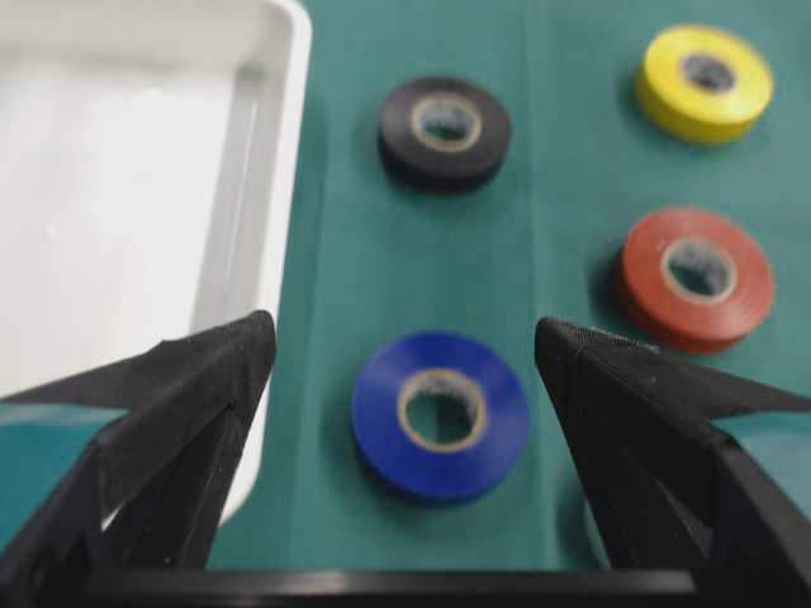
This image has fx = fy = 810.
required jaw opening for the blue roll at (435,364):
3in
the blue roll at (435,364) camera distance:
14in
